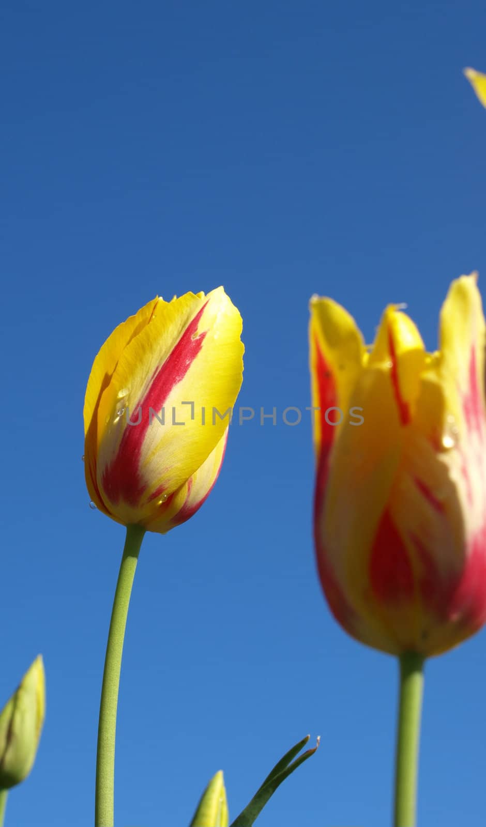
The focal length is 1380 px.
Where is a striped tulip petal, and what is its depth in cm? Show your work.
Pixel: (160, 405)
Edges: (119, 521), (201, 293)
Span in the image = √((201 − 119)² + (521 − 293)²) = 242 px
Physical span ≈ 5.6 cm
Distance from the camera = focal length × physical span ÷ span in the image = 1380 × 5.6 ÷ 242 = 31.9 cm
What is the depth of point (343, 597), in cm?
21.5
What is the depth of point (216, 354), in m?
0.320
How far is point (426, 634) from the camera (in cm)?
21.0
